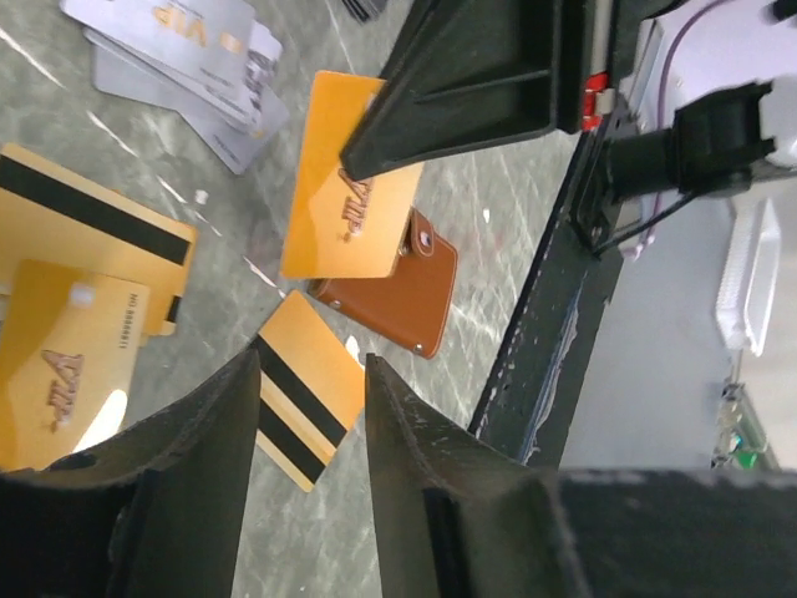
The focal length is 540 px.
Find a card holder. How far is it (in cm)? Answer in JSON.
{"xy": [399, 304], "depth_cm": 33.6}
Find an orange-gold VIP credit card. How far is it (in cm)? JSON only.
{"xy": [348, 224], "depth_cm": 22.2}
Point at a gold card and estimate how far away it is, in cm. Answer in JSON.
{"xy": [61, 370], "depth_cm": 22.1}
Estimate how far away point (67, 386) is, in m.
0.222
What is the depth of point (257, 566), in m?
0.279
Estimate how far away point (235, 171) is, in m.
0.279
